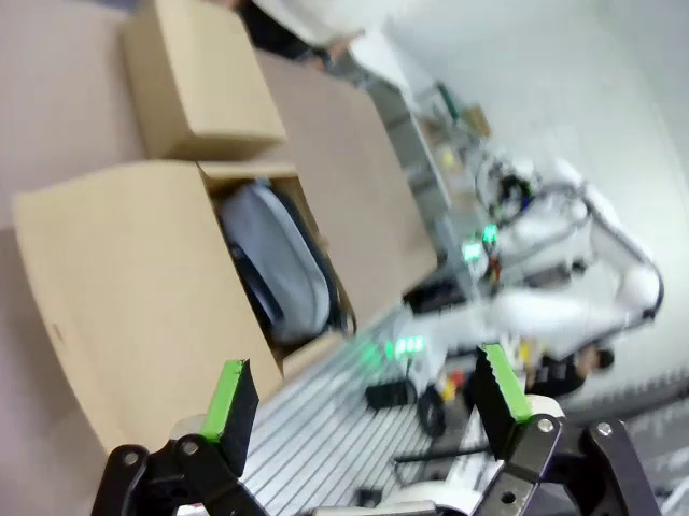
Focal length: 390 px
Need the farther of the point at 194,112 and the box near 130,291 from the camera.
The point at 194,112.

Need depth of the point at 467,56 from the camera.
329.7 cm.

How far does the camera sit from the point at 146,113?
40.4 cm.

Distance of the point at 171,28 from the lens?
38.2 cm.

Tell me if the point at 66,132 is nearer to the camera than 72 cm. Answer yes or no.
Yes.

